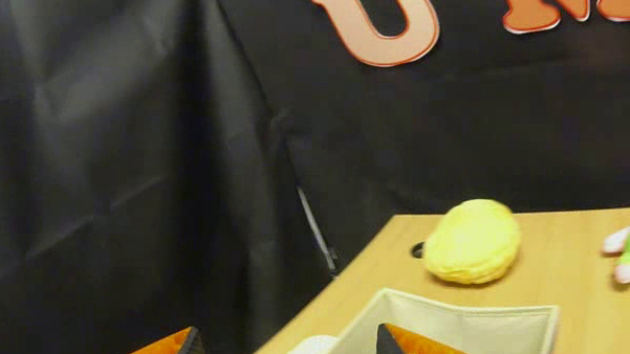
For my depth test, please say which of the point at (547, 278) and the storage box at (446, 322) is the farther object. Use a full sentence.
Out of the point at (547, 278) and the storage box at (446, 322), the one further from the camera is the point at (547, 278).
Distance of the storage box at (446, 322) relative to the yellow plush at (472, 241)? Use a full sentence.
The Euclidean distance from the yellow plush at (472, 241) to the storage box at (446, 322) measures 0.222m.
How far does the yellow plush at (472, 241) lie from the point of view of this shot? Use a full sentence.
Along the camera's viewing axis, the yellow plush at (472, 241) is 0.481m out.
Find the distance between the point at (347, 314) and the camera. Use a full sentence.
The point at (347, 314) appears at a camera distance of 0.581m.
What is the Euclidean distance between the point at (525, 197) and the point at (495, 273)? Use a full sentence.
The distance of the point at (525, 197) from the point at (495, 273) is about 0.323m.
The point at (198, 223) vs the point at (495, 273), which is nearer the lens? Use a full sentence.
Between the point at (198, 223) and the point at (495, 273), the one that comes first in depth is the point at (495, 273).
